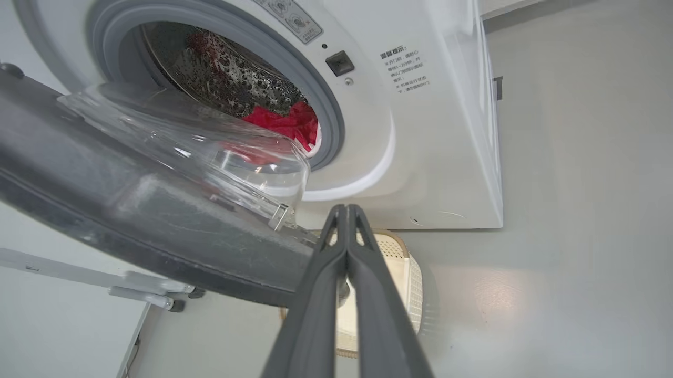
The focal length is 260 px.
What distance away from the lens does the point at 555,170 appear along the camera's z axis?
0.500 metres

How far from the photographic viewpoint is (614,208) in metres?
0.418

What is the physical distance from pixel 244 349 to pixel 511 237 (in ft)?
2.327

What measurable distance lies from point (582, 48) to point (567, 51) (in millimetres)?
30

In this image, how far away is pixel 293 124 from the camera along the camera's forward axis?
469mm

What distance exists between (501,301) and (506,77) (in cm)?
58.6

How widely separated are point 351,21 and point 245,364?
0.779 m

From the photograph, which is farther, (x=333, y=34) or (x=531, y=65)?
(x=531, y=65)

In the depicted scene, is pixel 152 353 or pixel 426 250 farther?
pixel 152 353

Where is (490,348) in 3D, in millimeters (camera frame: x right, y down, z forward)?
(260, 235, 424)

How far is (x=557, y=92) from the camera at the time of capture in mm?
577

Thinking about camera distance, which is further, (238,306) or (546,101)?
(238,306)

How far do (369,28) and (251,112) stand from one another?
1.172 feet

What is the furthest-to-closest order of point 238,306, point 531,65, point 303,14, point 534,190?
point 238,306, point 531,65, point 534,190, point 303,14

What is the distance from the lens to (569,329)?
0.379 m

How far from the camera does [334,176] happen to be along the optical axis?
0.447m

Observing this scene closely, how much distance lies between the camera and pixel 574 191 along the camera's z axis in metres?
0.464

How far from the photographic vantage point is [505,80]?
0.674 metres

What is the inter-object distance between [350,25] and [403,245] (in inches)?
13.21

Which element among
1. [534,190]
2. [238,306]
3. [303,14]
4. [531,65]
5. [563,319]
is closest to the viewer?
[303,14]

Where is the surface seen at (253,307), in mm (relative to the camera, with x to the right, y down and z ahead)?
(-246, 296, 772)

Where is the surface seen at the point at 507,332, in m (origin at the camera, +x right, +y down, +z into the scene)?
(0.287, 0.207, 0.422)

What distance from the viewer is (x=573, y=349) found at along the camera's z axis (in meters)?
0.365
